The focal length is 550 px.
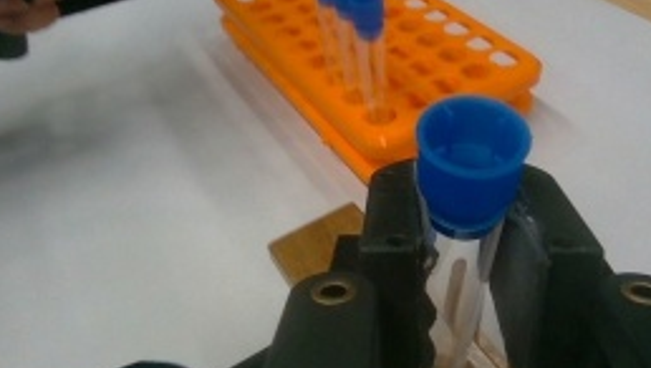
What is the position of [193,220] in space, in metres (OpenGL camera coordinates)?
(-0.074, -0.021, -0.327)

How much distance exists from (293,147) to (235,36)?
125 mm

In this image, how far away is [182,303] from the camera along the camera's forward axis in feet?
0.94

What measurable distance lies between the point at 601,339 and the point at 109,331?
0.867ft

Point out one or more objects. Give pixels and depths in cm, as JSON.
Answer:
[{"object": "blue-capped tube", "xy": [463, 243], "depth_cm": 7.9}]

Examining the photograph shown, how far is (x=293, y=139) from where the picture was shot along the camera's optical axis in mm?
365

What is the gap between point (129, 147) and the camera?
0.38m

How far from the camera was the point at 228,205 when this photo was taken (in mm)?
332

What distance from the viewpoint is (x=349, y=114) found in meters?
0.30

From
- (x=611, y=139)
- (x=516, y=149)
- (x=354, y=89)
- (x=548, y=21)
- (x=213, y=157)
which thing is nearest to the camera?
(x=516, y=149)

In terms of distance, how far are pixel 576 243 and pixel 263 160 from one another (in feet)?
0.97

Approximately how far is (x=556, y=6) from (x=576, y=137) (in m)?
0.17

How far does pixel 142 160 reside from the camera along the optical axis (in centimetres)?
37.3

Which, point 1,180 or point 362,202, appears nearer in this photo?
point 362,202

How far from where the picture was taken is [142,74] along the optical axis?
0.45 m

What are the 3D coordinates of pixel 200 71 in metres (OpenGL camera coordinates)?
(-0.094, 0.086, -0.438)

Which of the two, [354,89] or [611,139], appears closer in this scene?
[354,89]

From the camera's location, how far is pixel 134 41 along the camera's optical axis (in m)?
0.48
